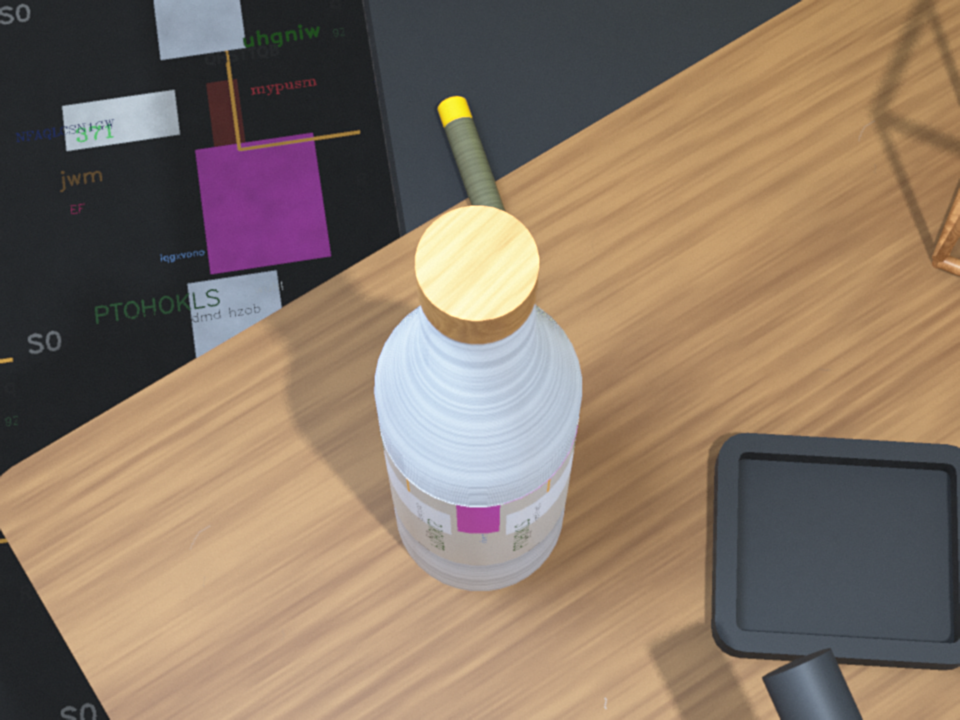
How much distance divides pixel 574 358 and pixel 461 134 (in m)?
0.192

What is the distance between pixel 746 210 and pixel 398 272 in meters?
0.133

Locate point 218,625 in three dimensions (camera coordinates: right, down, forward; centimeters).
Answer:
(-9.2, 9.3, 66.1)

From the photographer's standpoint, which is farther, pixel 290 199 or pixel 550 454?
pixel 290 199

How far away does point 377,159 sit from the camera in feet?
5.772

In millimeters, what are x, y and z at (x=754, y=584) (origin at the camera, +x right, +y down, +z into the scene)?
(96, 79, 663)

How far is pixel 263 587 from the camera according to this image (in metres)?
0.666

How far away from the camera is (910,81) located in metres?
0.731

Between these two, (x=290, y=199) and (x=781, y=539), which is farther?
(x=290, y=199)

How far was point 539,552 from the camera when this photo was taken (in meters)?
0.645

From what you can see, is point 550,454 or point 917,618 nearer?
point 550,454

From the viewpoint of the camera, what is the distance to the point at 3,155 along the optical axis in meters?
1.762

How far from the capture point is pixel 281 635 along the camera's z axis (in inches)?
25.99

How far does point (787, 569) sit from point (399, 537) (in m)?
0.137

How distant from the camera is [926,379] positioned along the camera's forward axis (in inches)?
27.20

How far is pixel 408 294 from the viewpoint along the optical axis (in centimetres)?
70.3

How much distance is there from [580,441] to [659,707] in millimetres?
99
